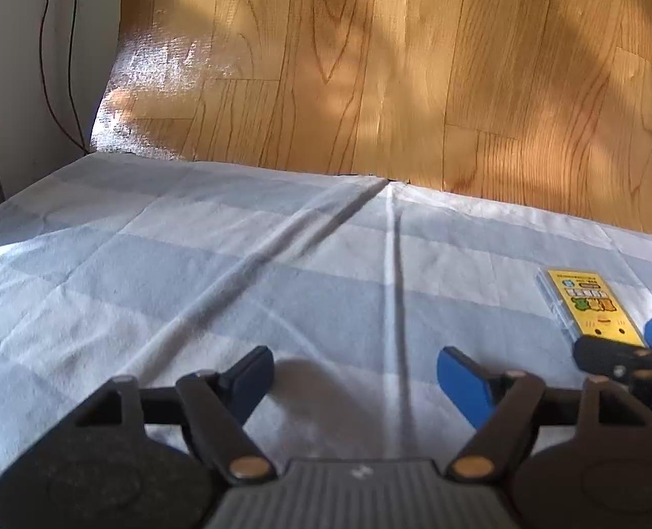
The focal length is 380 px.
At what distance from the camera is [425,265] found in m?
0.23

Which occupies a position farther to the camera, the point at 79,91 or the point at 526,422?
the point at 79,91

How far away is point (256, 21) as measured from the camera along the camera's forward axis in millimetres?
344

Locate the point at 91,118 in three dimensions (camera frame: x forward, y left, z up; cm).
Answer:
(42.9, 33.4, 20.2)

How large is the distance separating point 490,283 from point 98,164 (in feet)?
1.27

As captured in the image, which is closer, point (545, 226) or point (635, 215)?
point (545, 226)

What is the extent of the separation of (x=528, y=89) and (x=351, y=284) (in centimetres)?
29.7

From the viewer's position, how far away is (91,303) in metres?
0.18

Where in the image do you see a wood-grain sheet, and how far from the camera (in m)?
(377,44), 0.338 m

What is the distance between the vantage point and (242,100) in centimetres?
37.1

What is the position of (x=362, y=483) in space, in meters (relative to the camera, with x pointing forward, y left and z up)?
(0.053, -0.005, -0.035)

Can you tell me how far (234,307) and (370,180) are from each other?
0.19 meters

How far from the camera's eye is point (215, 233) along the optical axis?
0.25 metres

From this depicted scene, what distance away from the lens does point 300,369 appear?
0.16 m

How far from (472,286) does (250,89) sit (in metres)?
0.30

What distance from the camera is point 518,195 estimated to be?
35.8cm

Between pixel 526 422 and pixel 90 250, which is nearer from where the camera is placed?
pixel 526 422

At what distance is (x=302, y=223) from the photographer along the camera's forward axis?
0.853 feet

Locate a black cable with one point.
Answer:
[41,45]
